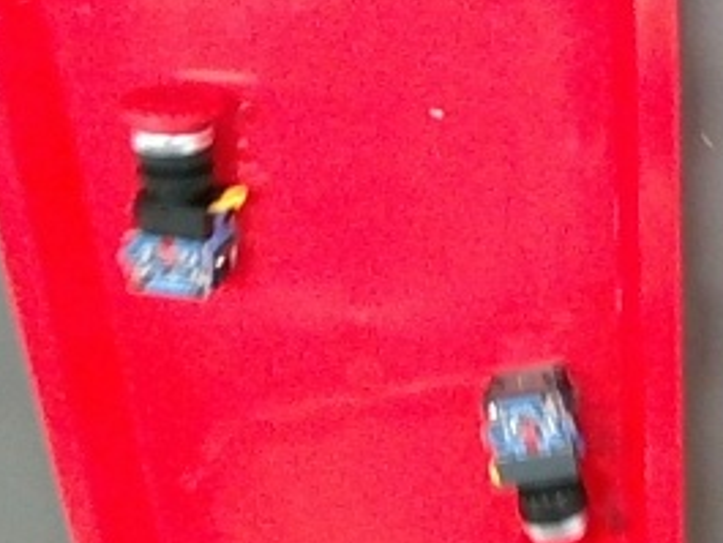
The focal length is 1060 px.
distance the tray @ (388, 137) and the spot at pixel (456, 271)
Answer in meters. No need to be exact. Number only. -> 0.06
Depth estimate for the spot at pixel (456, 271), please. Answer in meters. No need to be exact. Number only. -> 0.42
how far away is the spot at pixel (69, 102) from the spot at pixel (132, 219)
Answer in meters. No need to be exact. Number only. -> 0.05
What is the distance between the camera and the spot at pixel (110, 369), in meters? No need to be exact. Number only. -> 0.48
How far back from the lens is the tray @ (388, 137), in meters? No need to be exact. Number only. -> 0.41
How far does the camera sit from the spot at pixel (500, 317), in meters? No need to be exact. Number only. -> 0.42
